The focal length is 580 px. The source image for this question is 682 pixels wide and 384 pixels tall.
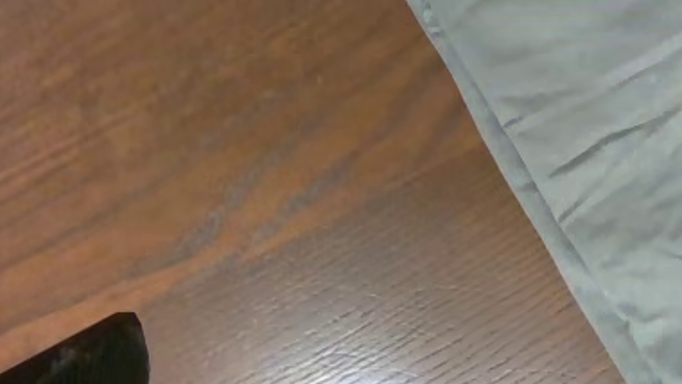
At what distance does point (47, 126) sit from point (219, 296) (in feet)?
0.370

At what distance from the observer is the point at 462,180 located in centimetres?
26.8

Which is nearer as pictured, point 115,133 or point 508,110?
point 508,110

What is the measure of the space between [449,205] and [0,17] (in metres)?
0.226

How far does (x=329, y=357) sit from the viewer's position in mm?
284

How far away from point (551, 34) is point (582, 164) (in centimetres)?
6.1

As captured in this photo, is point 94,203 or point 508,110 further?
point 94,203

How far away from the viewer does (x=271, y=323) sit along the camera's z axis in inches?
11.26

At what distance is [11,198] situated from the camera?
0.296m

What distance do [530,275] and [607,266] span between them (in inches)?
1.43

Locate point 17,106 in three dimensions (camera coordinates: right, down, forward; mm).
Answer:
(-149, -40, 292)

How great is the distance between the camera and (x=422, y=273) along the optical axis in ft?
0.901

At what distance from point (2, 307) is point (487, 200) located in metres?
0.232

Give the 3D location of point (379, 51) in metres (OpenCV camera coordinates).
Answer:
(0.019, -0.066, 0.267)

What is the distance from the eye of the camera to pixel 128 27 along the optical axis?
282 mm

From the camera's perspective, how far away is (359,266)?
0.912 ft

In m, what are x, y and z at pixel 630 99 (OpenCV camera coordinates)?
(0.133, -0.042, 0.248)

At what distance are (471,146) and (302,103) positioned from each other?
81 millimetres

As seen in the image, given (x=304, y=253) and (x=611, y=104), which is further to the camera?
(x=304, y=253)

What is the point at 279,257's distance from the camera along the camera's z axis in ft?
0.927

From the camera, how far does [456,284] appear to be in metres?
0.273
